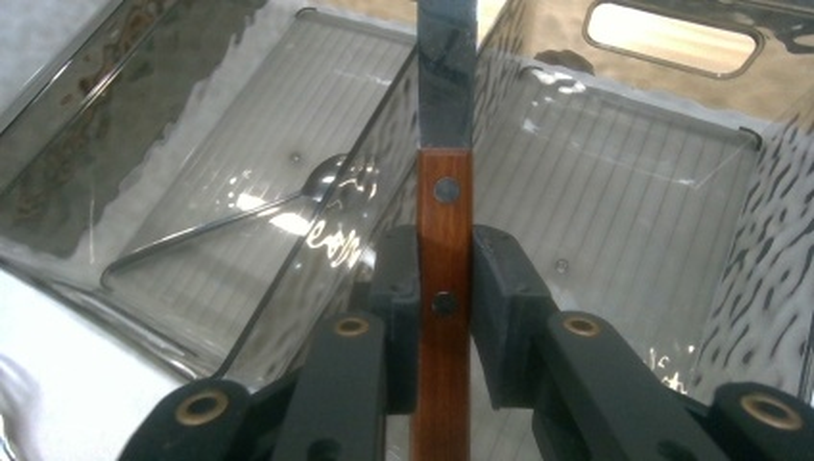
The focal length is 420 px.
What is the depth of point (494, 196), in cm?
25.0
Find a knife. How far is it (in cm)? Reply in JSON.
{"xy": [448, 24], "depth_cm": 8.7}
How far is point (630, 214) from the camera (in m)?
0.236
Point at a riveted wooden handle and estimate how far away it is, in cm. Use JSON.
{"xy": [444, 164], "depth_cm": 8.6}
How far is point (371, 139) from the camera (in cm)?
19.2
